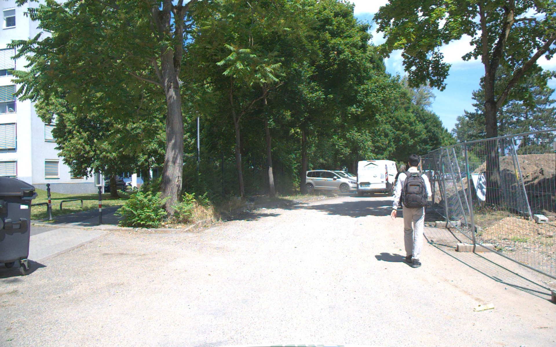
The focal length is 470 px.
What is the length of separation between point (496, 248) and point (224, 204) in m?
9.44

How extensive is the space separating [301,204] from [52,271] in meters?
13.9

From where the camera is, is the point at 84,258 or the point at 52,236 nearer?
the point at 84,258

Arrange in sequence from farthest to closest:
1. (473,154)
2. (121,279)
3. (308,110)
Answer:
(308,110)
(473,154)
(121,279)

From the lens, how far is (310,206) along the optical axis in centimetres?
1918

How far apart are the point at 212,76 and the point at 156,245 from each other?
319 inches

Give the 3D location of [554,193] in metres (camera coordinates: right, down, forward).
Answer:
(8.82, 0.69, 15.17)

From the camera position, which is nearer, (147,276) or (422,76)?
(147,276)

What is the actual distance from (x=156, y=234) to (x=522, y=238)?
8.42m

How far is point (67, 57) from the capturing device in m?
12.4

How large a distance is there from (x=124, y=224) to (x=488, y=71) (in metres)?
11.1

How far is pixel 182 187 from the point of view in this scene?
1281 cm

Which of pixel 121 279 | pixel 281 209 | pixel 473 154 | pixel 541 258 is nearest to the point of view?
pixel 121 279

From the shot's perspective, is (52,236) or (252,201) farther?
(252,201)

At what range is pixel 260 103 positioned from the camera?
2332cm

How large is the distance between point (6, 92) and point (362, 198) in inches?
1307

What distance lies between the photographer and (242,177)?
2160cm

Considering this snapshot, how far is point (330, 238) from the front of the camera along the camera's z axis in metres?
10.8

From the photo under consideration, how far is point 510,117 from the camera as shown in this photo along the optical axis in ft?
217

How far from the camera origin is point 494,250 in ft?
28.6

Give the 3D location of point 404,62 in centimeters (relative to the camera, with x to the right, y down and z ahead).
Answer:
(438, -368, 1671)

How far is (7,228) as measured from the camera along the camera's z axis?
22.1ft

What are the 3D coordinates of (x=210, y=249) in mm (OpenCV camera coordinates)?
(-1448, 1510, 9335)
